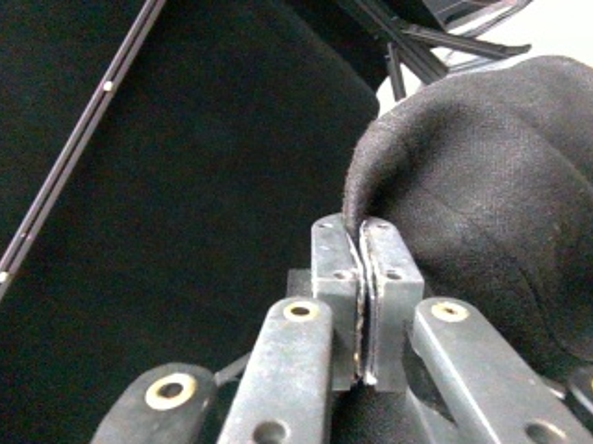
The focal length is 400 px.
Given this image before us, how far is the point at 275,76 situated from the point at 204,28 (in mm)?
266

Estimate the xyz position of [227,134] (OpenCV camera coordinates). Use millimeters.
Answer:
(-221, -283, 1304)

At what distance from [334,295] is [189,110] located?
125.1 centimetres

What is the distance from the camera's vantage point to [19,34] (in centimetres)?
100.9

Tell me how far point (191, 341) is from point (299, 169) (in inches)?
26.94

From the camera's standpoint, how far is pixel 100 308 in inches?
45.97

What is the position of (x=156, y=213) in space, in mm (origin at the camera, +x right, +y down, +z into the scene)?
(-414, -25, 1217)

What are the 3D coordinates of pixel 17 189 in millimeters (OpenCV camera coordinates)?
(-696, -81, 1034)

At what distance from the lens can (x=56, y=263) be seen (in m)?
1.100

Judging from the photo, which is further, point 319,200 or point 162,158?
point 319,200

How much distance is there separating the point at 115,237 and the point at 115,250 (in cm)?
3.7

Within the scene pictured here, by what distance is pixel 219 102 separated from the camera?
128.1 cm

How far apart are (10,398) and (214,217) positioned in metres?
0.719

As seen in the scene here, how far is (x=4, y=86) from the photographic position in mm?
1003

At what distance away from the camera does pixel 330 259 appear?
0.092 meters

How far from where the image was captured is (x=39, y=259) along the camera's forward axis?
42.51 inches

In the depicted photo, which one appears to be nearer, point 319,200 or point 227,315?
point 227,315

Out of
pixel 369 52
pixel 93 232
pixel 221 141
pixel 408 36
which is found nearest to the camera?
pixel 93 232

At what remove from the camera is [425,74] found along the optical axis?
1556 millimetres

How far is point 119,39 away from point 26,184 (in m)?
0.453

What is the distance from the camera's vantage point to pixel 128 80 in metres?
1.141

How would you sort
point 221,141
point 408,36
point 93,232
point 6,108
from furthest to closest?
point 408,36 → point 221,141 → point 93,232 → point 6,108

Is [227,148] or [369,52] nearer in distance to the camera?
[227,148]
